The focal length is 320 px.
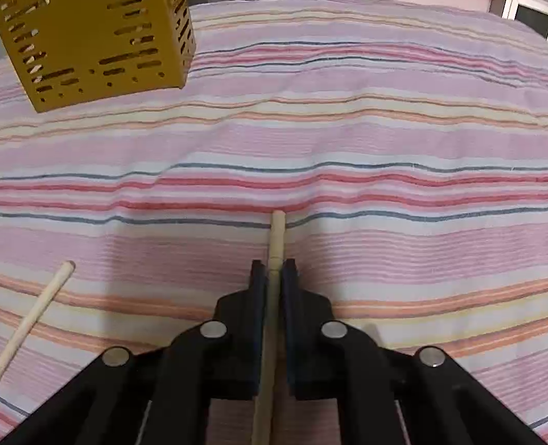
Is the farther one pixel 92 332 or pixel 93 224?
pixel 93 224

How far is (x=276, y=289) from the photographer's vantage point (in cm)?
12.3

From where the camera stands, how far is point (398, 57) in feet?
0.72

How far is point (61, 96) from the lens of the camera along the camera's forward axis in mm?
212

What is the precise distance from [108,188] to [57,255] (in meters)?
0.05

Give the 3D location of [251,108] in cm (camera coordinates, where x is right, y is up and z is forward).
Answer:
(-1.4, 7.2, 19.1)

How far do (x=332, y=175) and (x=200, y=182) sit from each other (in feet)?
0.22

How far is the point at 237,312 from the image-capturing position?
89 mm

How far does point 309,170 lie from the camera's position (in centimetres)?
15.9

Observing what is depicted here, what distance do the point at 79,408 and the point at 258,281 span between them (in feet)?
0.23

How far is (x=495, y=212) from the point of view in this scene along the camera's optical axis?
5.35 inches

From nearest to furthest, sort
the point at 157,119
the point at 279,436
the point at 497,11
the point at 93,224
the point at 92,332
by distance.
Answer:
the point at 279,436 < the point at 92,332 < the point at 93,224 < the point at 157,119 < the point at 497,11

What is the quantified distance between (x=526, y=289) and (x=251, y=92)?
0.665ft

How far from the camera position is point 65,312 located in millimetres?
121

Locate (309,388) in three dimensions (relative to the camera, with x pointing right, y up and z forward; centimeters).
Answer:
(0.8, -4.0, 6.8)

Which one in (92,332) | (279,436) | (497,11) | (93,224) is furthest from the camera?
(497,11)

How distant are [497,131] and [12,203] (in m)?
0.33

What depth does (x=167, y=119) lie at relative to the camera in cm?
19.2

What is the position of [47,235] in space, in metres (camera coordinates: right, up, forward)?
(-0.126, -0.011, 0.145)

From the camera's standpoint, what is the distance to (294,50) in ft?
0.76

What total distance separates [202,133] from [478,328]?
0.579ft

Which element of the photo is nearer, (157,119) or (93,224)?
(93,224)

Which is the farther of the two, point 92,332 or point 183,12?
point 183,12
